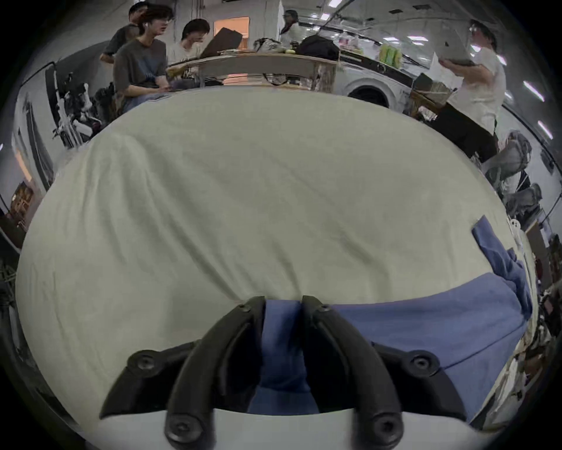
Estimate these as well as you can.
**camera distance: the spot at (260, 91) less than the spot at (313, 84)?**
Yes

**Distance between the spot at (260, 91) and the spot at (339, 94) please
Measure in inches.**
27.9 in

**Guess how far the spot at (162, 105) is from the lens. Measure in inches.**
15.4 in

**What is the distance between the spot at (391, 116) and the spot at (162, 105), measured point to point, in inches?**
35.4 in

